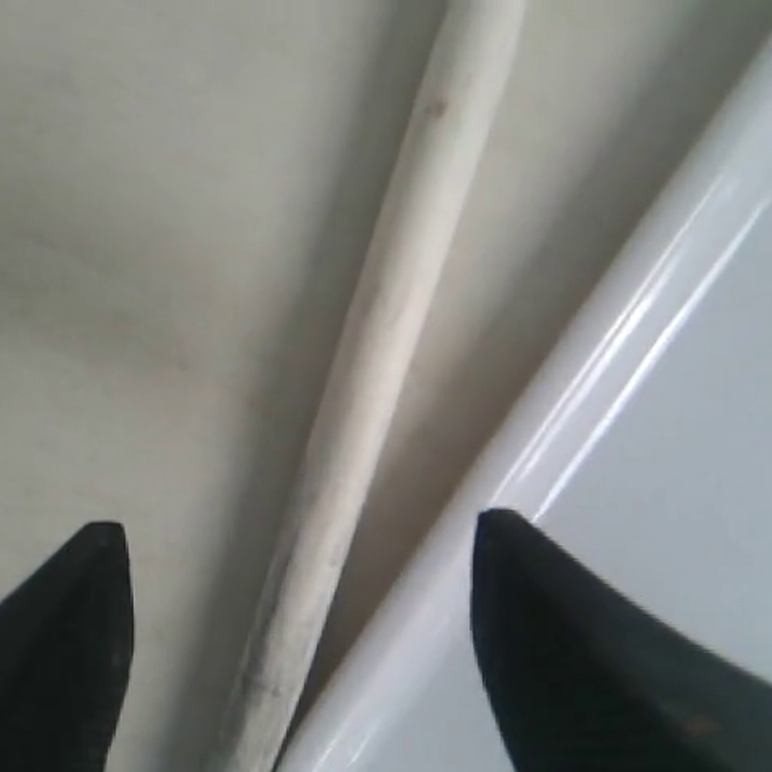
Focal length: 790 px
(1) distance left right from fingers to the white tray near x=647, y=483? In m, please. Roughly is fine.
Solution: Right 0.07 metres
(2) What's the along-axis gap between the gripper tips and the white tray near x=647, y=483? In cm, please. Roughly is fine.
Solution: Around 4 centimetres
